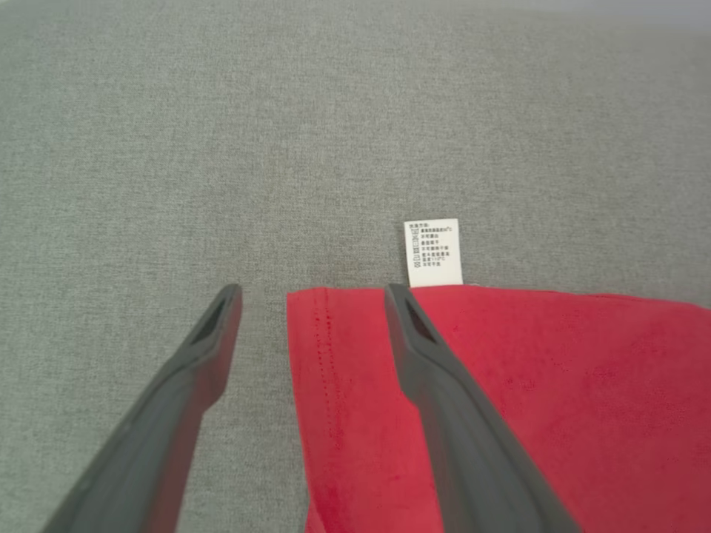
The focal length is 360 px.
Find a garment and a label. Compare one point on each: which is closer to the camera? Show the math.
Garment: pixel (541, 384), depth ≈ 15.0 cm
Label: pixel (432, 251), depth ≈ 17.1 cm
Depths: 15.0 < 17.1
Closer to the camera: garment
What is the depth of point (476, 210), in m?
0.183
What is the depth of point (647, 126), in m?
0.206
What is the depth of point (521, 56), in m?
0.223
